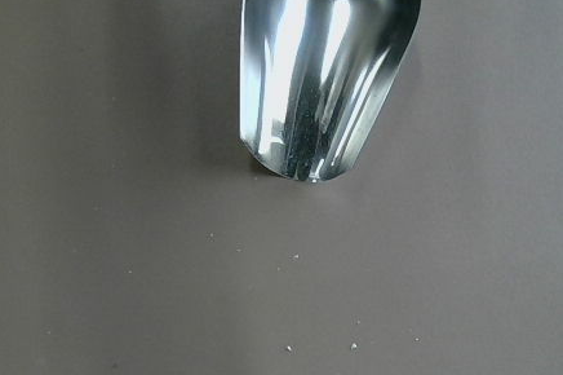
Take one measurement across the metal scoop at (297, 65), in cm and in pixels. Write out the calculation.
Real span ≈ 8.9 cm
Edges: (242, 64), (398, 68)
Span in the image = √((398 − 242)² + (68 − 64)²) = 156 px
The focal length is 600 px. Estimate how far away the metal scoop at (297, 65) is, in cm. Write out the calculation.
Distance = focal length × real span / span in the image = 600 × 8.9 / 156 = 34.2 cm
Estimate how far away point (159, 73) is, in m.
0.362
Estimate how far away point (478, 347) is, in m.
0.360
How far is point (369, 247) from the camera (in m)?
0.360
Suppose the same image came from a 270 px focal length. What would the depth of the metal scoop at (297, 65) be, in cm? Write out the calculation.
Distance = focal length × real span / span in the image = 270 × 8.9 / 156 = 15.4 cm
